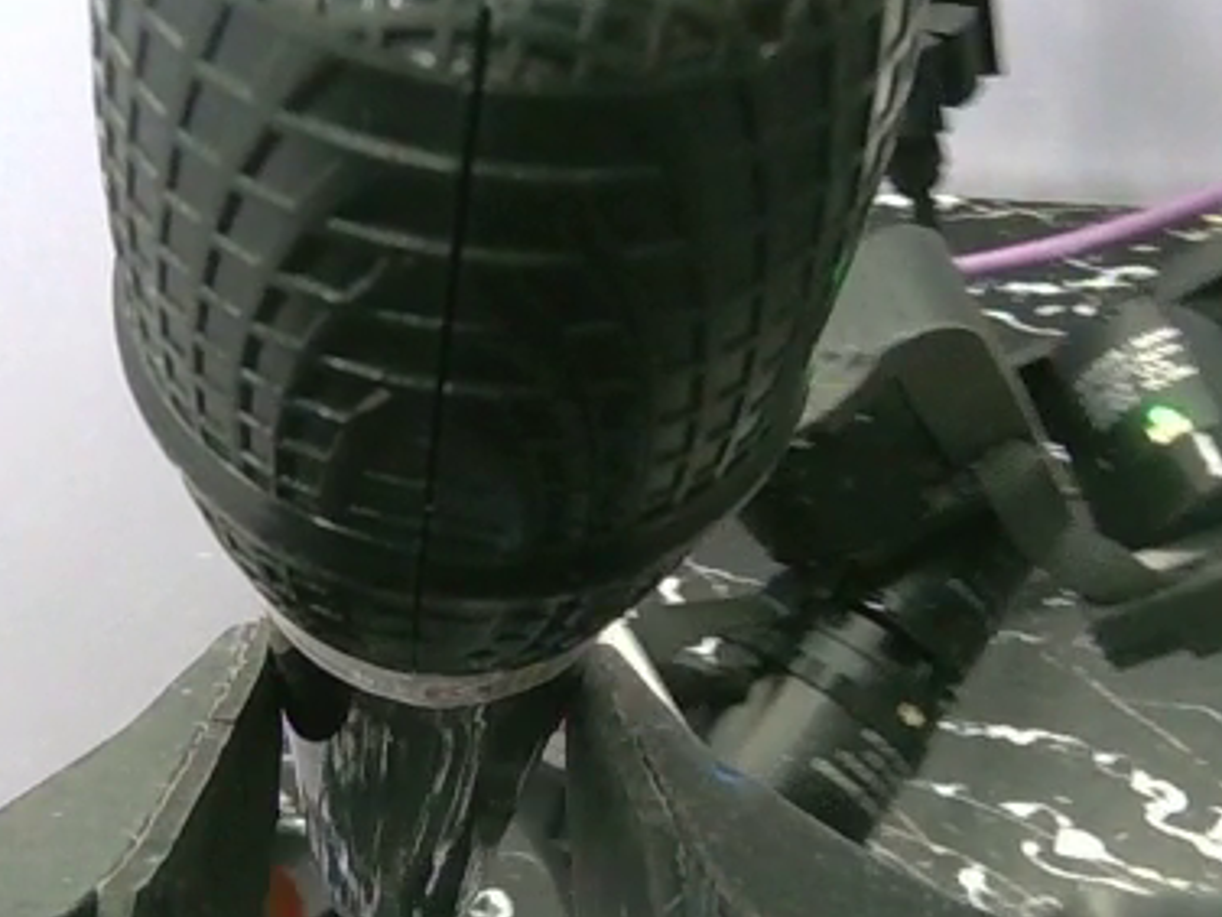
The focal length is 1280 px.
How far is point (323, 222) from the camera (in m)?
0.07
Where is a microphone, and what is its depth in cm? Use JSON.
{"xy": [511, 30], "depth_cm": 5.9}
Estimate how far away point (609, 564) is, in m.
0.09
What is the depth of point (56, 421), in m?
0.67
